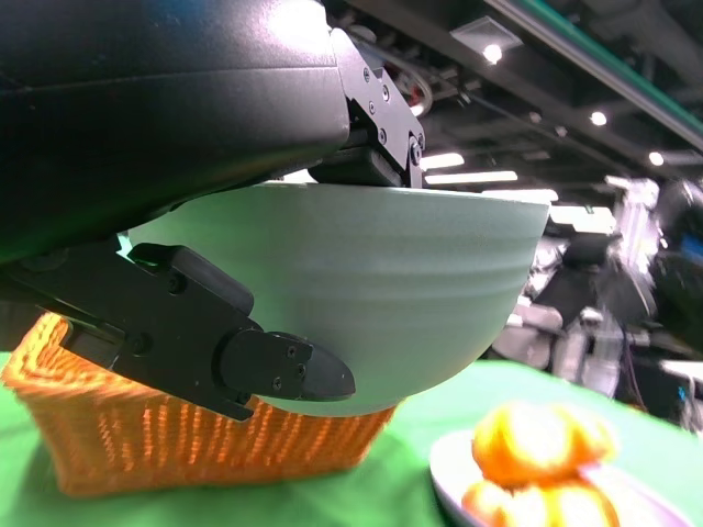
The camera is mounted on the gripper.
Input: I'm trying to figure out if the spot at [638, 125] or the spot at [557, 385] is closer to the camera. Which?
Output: spot at [557, 385]
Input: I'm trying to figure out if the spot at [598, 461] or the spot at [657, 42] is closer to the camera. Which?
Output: spot at [598, 461]
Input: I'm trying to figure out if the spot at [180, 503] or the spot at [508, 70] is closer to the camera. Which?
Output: spot at [180, 503]
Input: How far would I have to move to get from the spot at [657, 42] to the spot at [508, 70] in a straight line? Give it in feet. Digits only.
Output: 4.0
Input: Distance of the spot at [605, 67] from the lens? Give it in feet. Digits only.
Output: 12.1
